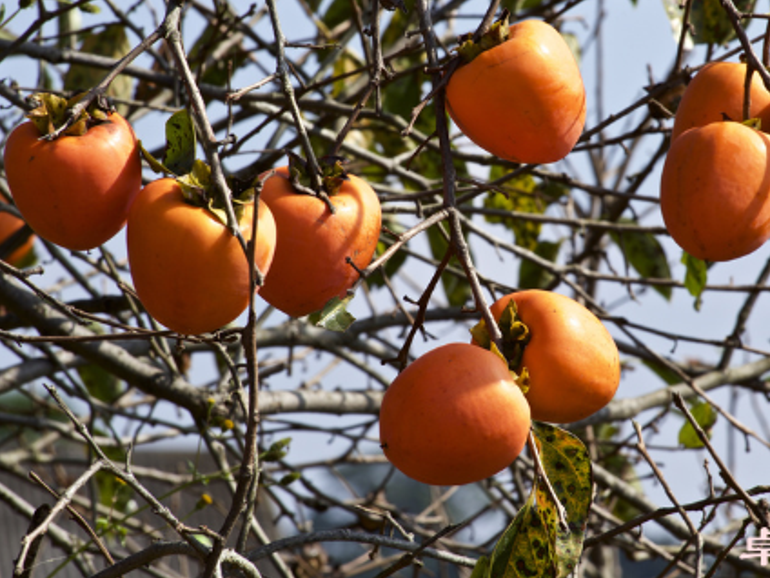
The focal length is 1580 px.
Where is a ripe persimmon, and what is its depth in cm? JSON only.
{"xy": [454, 417], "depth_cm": 70.7}
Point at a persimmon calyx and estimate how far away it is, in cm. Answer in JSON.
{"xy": [60, 111], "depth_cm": 77.9}
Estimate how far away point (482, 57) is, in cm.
78.2
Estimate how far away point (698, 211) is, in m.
0.782
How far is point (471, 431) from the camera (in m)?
0.706
